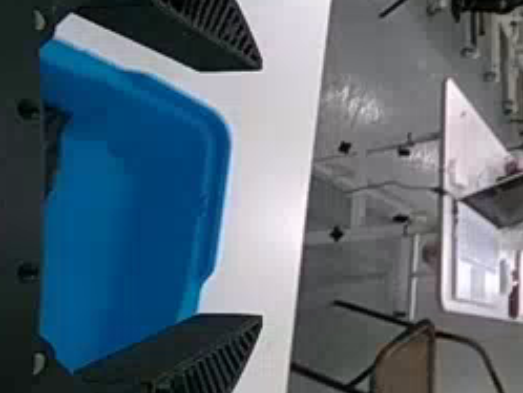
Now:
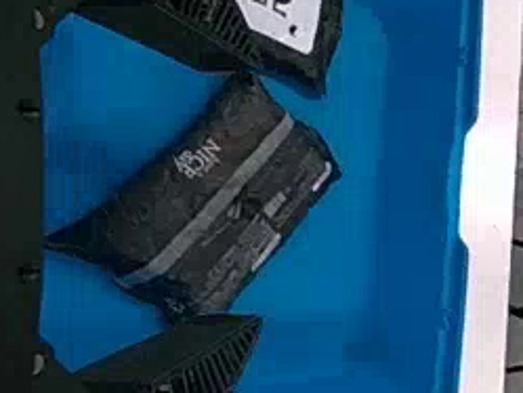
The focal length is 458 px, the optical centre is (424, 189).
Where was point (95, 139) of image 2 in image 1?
out of view
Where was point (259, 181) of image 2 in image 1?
out of view
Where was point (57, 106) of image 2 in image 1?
out of view
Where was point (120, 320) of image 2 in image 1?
out of view
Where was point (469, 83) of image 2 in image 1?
[208, 233]
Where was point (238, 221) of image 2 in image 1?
out of view
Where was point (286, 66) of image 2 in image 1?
out of view
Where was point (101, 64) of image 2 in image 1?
out of view
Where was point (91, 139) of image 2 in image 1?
out of view
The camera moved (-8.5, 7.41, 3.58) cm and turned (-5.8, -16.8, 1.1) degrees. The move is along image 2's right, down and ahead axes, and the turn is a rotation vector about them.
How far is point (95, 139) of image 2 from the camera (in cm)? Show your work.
Match in image 1: out of view, so can't triangulate
Depth by eye ≈ 21.0 cm
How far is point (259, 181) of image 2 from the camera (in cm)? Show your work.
Match in image 1: out of view, so can't triangulate
Depth by eye ≈ 23.7 cm
